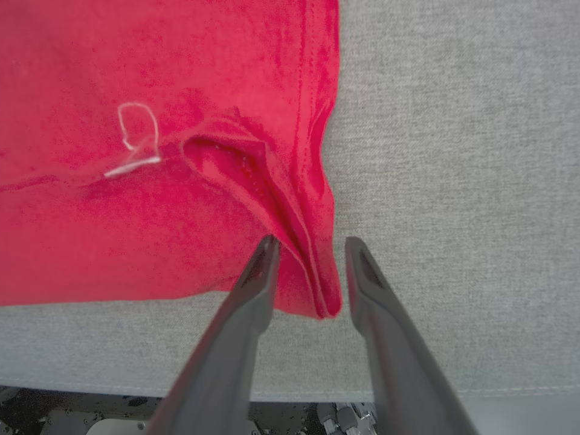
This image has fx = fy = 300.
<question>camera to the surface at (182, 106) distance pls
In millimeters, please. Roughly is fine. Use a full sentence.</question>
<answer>The picture puts the surface at (182, 106) at a depth of 135 millimeters.</answer>
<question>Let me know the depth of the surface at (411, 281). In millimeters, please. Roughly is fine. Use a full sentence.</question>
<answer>From the lens, the surface at (411, 281) is about 128 millimeters away.</answer>
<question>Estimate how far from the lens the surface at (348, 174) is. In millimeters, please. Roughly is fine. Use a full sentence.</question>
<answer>The camera sees the surface at (348, 174) at a depth of 127 millimeters.</answer>
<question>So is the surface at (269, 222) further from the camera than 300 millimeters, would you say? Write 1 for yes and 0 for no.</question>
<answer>0</answer>
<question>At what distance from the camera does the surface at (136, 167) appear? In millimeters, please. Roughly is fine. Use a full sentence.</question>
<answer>From the viewpoint of this photo, the surface at (136, 167) is 141 millimeters away.</answer>
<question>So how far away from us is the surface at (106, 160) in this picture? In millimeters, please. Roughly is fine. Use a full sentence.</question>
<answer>The scene depth at the surface at (106, 160) is 142 millimeters.</answer>
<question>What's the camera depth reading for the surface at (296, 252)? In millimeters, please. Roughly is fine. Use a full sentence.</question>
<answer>Along the camera's viewing axis, the surface at (296, 252) is 127 millimeters out.</answer>
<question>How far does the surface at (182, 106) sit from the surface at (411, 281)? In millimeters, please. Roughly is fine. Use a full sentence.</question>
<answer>The segment joining the surface at (411, 281) and the surface at (182, 106) has a length of 129 millimeters.</answer>
